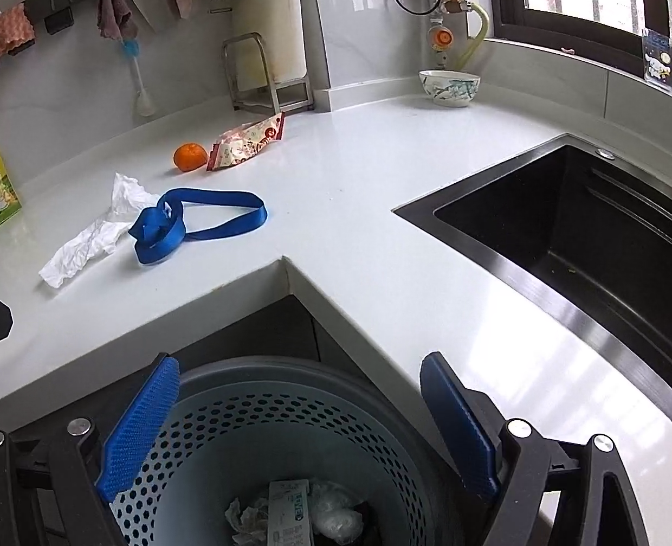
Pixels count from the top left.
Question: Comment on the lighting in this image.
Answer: Bright daylight, with glare on the counter

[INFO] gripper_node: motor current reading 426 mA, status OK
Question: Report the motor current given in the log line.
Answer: 426 mA

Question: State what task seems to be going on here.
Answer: Possibly clearing rubbish from a kitchen counter

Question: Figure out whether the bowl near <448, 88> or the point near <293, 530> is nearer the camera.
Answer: point near <293, 530>

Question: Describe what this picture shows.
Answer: A gripper with blue pads is held over a perforated bin beside a white kitchen counter with a dark sink, a blue strap, crumpled tissue, an orange fruit, a wrapper and a patterned bowl.

